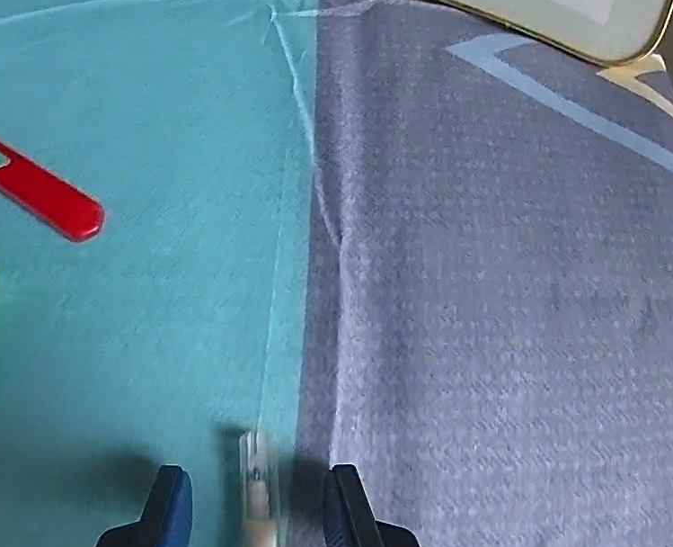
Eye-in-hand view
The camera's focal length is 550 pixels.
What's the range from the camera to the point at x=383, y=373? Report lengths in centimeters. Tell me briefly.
Its depth is about 13.9 centimetres.
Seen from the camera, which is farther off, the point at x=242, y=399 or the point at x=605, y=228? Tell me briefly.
The farther one is the point at x=605, y=228.
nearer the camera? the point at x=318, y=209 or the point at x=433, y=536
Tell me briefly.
The point at x=433, y=536 is in front.
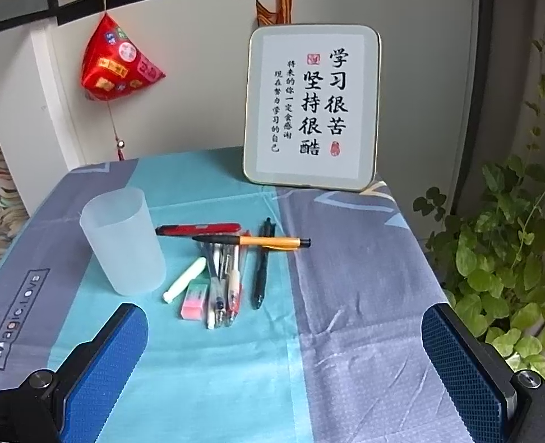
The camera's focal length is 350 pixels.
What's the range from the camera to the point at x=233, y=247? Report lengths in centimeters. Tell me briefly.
Its depth is about 38.4 centimetres.
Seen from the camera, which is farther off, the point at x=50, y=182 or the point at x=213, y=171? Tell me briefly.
The farther one is the point at x=50, y=182.
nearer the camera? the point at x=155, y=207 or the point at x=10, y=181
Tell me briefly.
The point at x=155, y=207 is in front.
